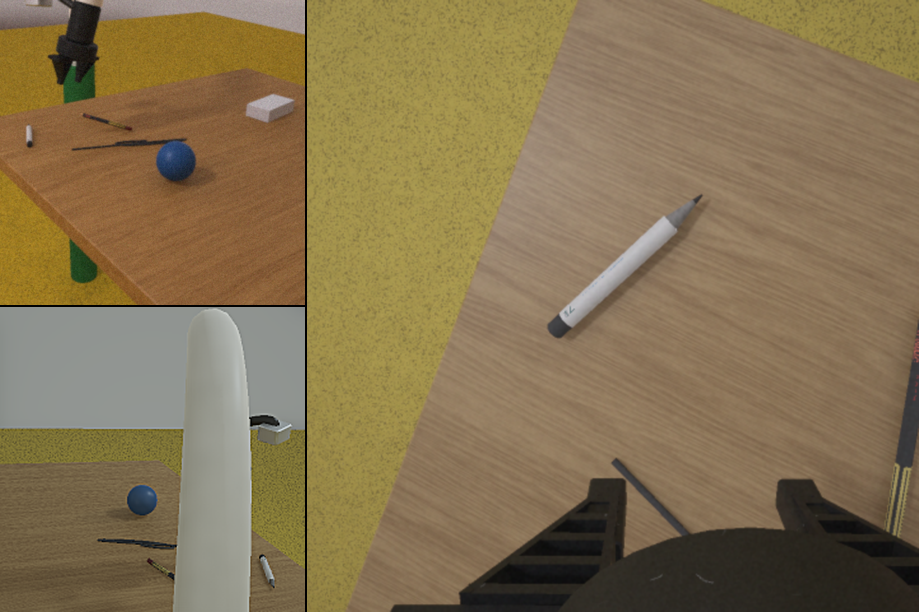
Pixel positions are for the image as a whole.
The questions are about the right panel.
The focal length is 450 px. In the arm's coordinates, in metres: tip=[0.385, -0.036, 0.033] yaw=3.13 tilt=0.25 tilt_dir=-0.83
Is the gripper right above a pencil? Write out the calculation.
Pencil: at (910, 419)
Going straight down, the gripper lands at: (712, 390)
Offset right in the image ≈ 0.093 m
Offset up in the image ≈ -0.007 m
Image right, in the arm's axes = (cos(yaw), sin(yaw)) = (cos(3.13), sin(3.13)) = (-1.000, 0.012)
Image up, in the arm's axes = (-sin(yaw), cos(yaw)) = (-0.012, -1.000)
Move = offset right * image right + offset up * image up = 0.093 * (-1.000, 0.012) + (-0.007) * (-0.012, -1.000) = (-0.093, 0.008) m
New position = tip + move = (0.385, -0.036) + (-0.093, 0.008) = (0.292, -0.028) m
Length of the move = sqrt((-0.093)^2 + 0.008^2) = 0.093 m
Lined up (within 0.02 m)? 0.093 >= 0.02, so no
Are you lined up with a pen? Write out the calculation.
Pen: at (620, 269)
Going straight down, the gripper lands at: (712, 390)
Offset right in the image ≈ -0.047 m
Offset up in the image ≈ 0.062 m
Image right, in the arm's axes = (cos(yaw), sin(yaw)) = (cos(3.13), sin(3.13)) = (-1.000, 0.012)
Image up, in the arm's axes = (-sin(yaw), cos(yaw)) = (-0.012, -1.000)
Move = offset right * image right + offset up * image up = -0.047 * (-1.000, 0.012) + 0.062 * (-0.012, -1.000) = (0.046, -0.063) m
New position = tip + move = (0.385, -0.036) + (0.046, -0.063) = (0.431, -0.099) m
Length of the move = sqrt(0.046^2 + (-0.063)^2) = 0.078 m
Lined up (within 0.02 m)? 0.078 >= 0.02, so no
